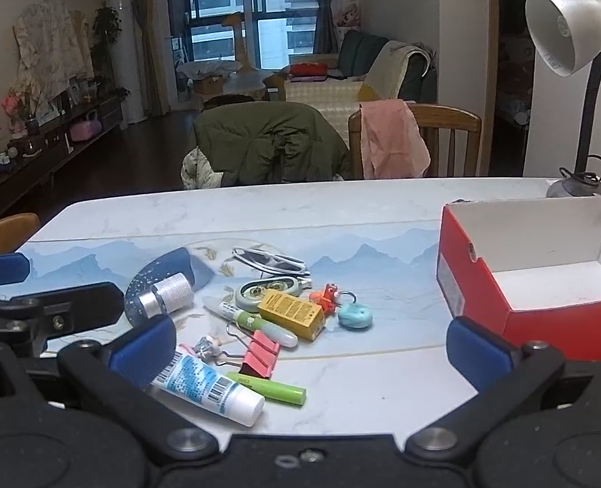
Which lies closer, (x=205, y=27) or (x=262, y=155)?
(x=262, y=155)

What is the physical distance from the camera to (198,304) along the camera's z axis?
1.791ft

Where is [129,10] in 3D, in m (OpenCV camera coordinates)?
(-2.064, -2.745, 4.126)

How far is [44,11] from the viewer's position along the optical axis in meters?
2.931

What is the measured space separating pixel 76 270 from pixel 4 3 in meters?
3.464

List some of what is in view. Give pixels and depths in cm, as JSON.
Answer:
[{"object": "empty red box", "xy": [566, 281], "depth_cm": 51.1}, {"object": "desk lamp", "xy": [574, 63], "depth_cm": 49.8}, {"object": "green jacket", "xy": [265, 144], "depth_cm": 149.4}, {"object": "blue landscape mat", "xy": [378, 248], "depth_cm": 63.5}, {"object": "red binder clip", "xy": [261, 354], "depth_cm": 43.7}, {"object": "green marker", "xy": [275, 389], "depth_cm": 39.3}]

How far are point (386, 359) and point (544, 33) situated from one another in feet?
1.898

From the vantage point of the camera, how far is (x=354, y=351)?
45.6 cm

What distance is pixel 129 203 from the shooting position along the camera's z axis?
844mm

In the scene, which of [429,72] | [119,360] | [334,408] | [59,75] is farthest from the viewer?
[59,75]

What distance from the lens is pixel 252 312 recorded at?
0.524 metres

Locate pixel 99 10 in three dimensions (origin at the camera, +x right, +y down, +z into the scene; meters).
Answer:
(-2.331, -2.622, 3.845)

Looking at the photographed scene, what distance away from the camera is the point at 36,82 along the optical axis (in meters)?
2.956

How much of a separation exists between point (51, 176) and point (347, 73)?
2.867 meters

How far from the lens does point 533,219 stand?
1.675ft

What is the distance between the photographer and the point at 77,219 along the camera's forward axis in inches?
31.23

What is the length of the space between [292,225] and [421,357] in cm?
35.3

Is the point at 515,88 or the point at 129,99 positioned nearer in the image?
the point at 515,88
